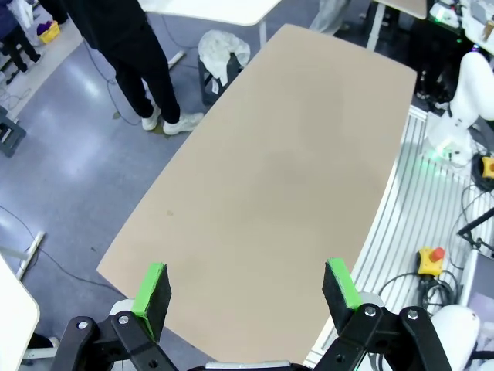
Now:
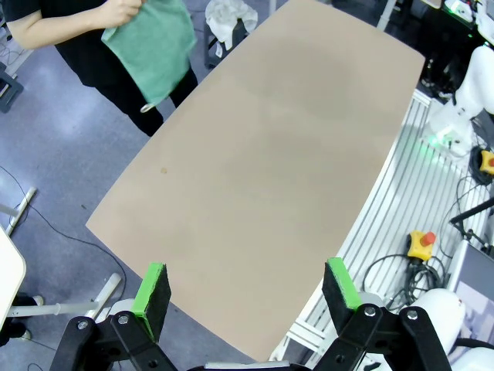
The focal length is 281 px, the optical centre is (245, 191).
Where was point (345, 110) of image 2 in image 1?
[343, 137]
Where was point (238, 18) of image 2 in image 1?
[231, 53]
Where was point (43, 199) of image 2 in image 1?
[53, 242]
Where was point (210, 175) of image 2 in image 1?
[215, 213]
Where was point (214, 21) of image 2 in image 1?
[208, 57]
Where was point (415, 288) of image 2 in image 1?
[429, 304]
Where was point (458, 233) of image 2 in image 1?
[467, 243]
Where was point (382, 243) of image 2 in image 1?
[392, 264]
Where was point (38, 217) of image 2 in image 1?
[48, 260]
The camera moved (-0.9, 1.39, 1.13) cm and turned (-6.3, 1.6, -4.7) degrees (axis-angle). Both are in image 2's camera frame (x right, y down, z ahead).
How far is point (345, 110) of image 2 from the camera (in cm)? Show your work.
Same point in image 1: (343, 137)
Lens distortion: too large to triangulate
Depth by eye: about 78.5 cm
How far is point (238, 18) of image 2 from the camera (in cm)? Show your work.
Same point in image 1: (231, 53)
Lens distortion: too large to triangulate
Depth by eye: about 153.3 cm
